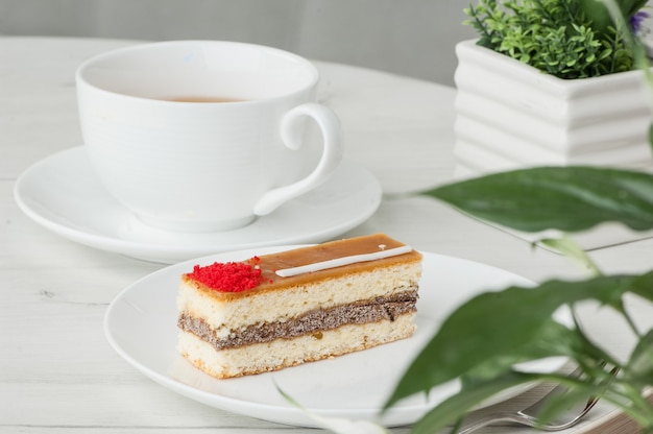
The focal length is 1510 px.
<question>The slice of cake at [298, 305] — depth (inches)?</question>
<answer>around 21.6in</answer>
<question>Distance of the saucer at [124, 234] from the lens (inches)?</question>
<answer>around 25.3in</answer>
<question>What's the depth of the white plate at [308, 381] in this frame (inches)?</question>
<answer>around 20.6in</answer>
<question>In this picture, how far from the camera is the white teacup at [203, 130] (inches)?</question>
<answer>around 24.3in</answer>
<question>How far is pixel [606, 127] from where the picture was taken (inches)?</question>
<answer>around 25.2in</answer>
